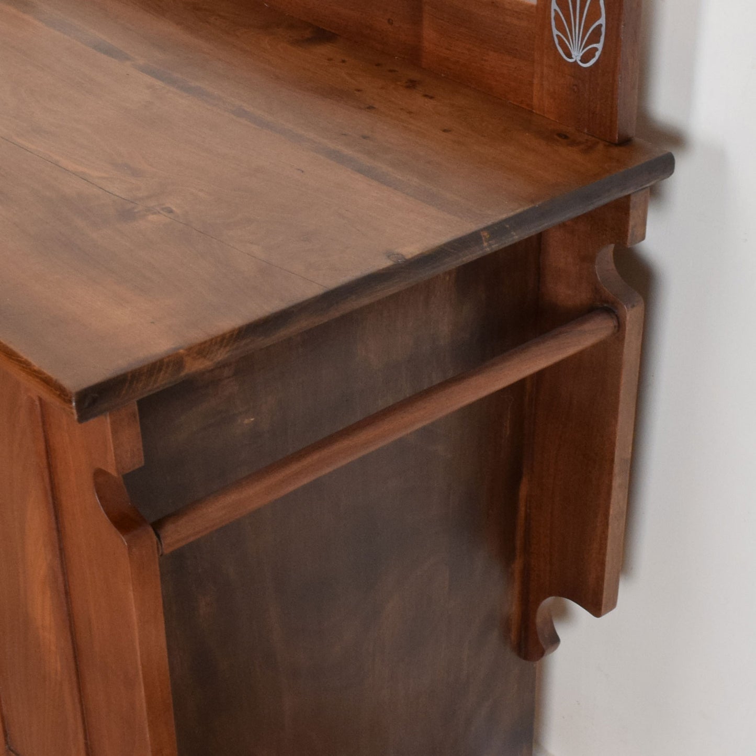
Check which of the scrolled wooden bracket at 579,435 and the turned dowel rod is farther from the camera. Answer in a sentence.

The scrolled wooden bracket is further away.

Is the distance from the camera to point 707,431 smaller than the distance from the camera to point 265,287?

no

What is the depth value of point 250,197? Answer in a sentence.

That's 45.9 in.

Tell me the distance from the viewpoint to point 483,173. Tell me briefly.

Roughly 47.3 in from the viewpoint.

